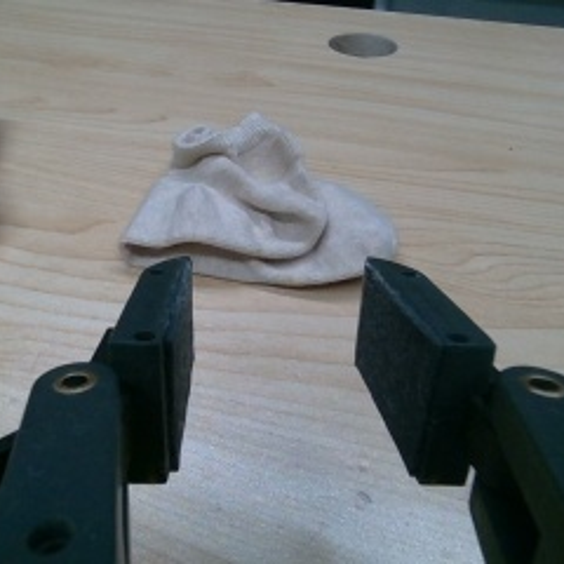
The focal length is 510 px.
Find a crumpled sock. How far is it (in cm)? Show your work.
Pixel: (262, 212)
Edge pixels: (155, 182), (387, 220)
Apparent size = sqrt((387 - 155)^2 + (220 - 182)^2) = 235 px
True size ≈ 9.5 cm
Depth = focal length * true size / apparent size = 510 * 9.5 / 235 = 20.6 cm
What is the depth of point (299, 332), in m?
0.175
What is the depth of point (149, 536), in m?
0.127
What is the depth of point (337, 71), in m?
0.337
